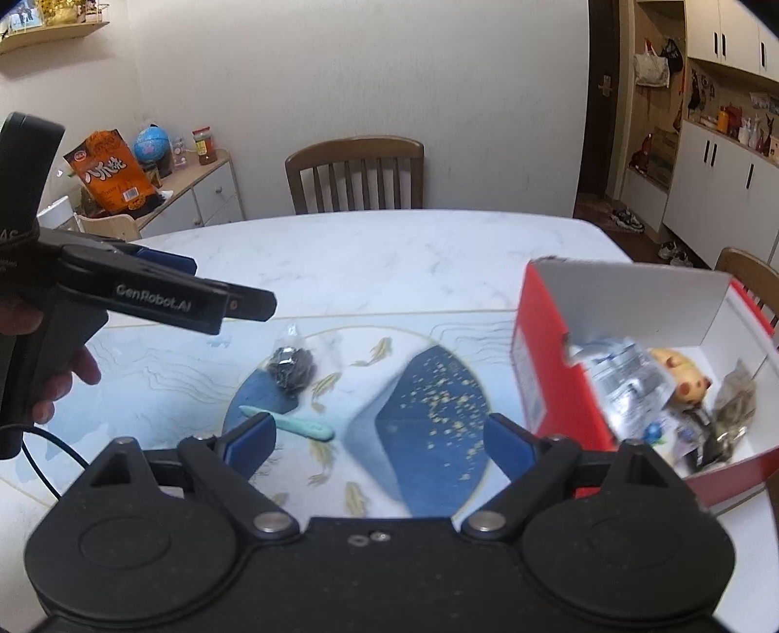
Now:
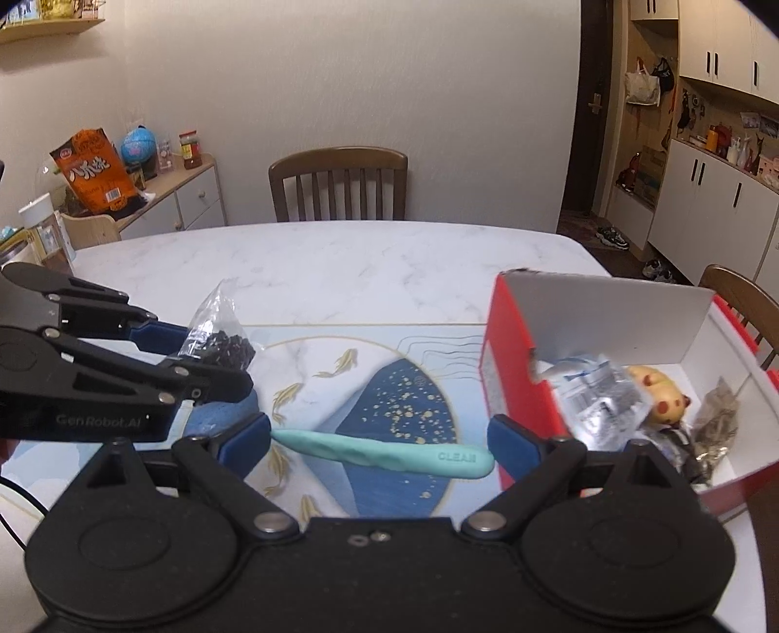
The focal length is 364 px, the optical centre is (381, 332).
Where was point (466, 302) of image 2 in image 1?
[493, 288]
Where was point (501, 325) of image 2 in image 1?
[533, 311]
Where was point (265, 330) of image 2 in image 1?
[298, 322]
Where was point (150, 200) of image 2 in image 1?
[167, 197]
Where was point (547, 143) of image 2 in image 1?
[561, 128]
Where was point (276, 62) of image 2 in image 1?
[286, 56]
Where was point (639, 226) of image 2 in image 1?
[653, 208]
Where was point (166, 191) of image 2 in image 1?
[183, 188]
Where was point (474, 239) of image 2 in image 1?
[497, 227]
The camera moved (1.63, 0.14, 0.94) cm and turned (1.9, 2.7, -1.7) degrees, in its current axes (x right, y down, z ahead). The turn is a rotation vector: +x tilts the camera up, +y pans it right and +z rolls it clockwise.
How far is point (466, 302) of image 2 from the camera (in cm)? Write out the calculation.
Match in image 1: (493, 288)
Lens distortion: small
Corrected for the turn = (493, 288) rotated by (-1.9, -2.7, 1.7) degrees = (475, 304)
Parallax in x = 475 - 466 = 9 px, too small to triangulate
Depth by eye: about 44.3 cm
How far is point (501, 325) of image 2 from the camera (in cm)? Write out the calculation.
Match in image 1: (533, 311)
Lens distortion: too large to triangulate
Depth by eye: about 27.3 cm
